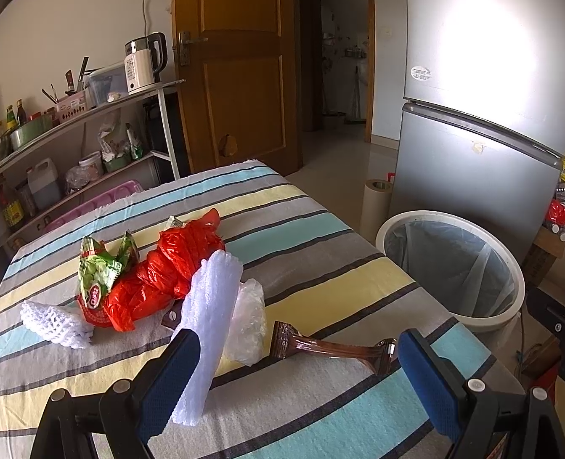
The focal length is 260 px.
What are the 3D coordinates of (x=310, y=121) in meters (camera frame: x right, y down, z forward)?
(0.308, -1.265, 2.819)

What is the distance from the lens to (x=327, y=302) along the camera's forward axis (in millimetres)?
206

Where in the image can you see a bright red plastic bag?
[168, 274]

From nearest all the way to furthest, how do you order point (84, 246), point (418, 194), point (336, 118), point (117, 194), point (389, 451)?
point (389, 451) < point (84, 246) < point (418, 194) < point (117, 194) < point (336, 118)

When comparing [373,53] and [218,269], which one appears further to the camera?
[373,53]

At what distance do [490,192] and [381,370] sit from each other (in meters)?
0.627

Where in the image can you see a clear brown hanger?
(332,347)

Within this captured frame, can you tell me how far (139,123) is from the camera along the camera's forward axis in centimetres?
117.4

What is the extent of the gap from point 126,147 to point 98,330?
1178 millimetres

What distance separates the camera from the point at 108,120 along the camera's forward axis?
2.936 feet

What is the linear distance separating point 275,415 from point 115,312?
142 millimetres

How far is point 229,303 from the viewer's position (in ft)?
0.518

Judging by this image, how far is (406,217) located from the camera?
0.386m

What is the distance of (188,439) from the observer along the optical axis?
0.116 metres

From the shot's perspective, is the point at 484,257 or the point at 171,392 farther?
the point at 484,257

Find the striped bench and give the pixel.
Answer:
(324, 426)

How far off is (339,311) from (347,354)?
0.050 metres

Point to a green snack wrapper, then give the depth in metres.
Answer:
(101, 269), 0.172 metres

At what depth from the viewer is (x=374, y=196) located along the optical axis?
3.159 feet

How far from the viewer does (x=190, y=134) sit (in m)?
1.144

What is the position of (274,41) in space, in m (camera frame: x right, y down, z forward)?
(-0.069, -1.087, 1.204)
